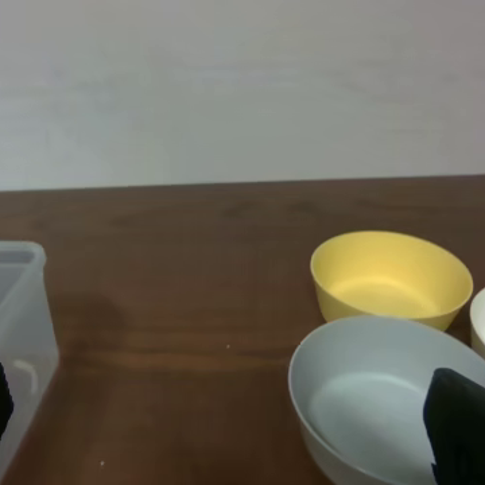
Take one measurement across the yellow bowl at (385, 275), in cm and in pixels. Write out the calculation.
Actual span ≈ 12.0 cm
Edges: (312, 273), (471, 285)
Span in the image = √((471 - 312)² + (285 - 273)²) = 159 px
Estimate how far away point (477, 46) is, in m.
0.52
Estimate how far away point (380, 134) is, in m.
0.58
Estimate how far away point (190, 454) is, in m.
0.27
